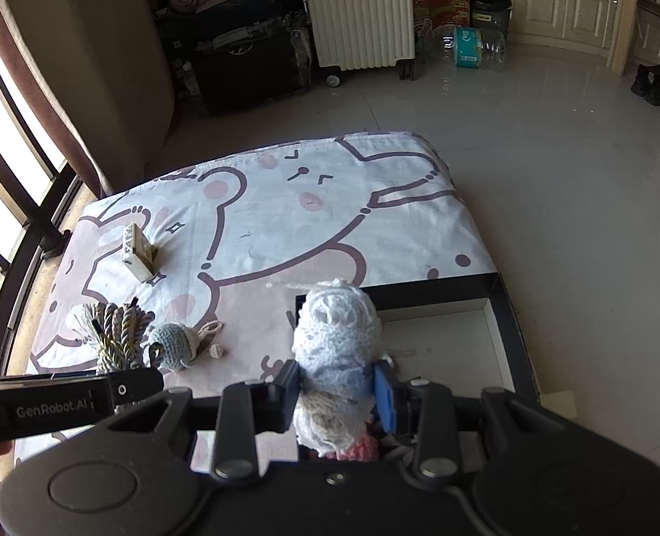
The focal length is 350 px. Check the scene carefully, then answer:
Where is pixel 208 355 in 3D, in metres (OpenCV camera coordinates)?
(-0.138, 0.098, 0.369)

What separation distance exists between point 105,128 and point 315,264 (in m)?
0.64

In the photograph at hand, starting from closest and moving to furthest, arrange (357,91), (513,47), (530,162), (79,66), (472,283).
(472,283) → (79,66) → (530,162) → (357,91) → (513,47)

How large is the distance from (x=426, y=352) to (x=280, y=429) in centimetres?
26.8

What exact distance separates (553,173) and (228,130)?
0.96 metres

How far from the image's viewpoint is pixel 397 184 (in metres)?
0.49

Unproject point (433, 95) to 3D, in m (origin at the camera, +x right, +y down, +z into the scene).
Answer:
(0.333, -0.571, 1.010)

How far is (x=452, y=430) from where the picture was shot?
2.62 inches

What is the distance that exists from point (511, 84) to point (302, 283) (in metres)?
1.18

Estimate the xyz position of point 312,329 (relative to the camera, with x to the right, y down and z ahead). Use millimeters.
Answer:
(-7, 25, 138)

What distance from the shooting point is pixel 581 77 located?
1.11m

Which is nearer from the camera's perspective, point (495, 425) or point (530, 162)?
point (495, 425)

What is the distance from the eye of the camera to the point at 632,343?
44.2 cm

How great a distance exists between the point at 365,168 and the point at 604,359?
520mm

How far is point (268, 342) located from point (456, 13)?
1.50m

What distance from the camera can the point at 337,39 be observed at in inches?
39.20

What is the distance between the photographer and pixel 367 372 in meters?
0.13

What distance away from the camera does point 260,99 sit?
1.08 m

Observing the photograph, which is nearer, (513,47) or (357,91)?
(357,91)

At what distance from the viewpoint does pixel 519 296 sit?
543 millimetres

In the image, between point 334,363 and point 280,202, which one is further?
point 280,202

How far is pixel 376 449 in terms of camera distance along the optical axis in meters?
0.26

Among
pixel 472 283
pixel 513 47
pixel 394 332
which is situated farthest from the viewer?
pixel 513 47
